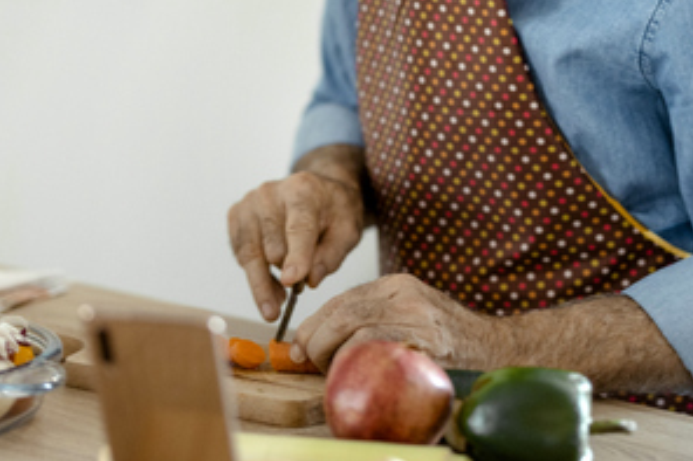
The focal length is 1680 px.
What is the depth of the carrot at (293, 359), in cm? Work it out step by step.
Edges: (269, 365), (318, 369)
Actual span ≈ 3.5 cm
Apparent span = √((318 − 269)² + (369 − 365)²) = 49 px
Depth = focal length × actual span / apparent span = 1680 × 3.5 / 49 = 120.0 cm
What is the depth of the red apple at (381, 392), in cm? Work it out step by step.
Edges: (324, 395), (454, 395)
Actual span ≈ 7.9 cm
Apparent span = 454 − 324 = 130 px
Depth = focal length × actual span / apparent span = 1680 × 7.9 / 130 = 102.1 cm
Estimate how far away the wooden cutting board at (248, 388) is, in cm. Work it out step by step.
Edges: (66, 371), (321, 406)
Actual span ≈ 17.5 cm
Apparent span = √((321 − 66)² + (406 − 371)²) = 257 px
Depth = focal length × actual span / apparent span = 1680 × 17.5 / 257 = 114.4 cm
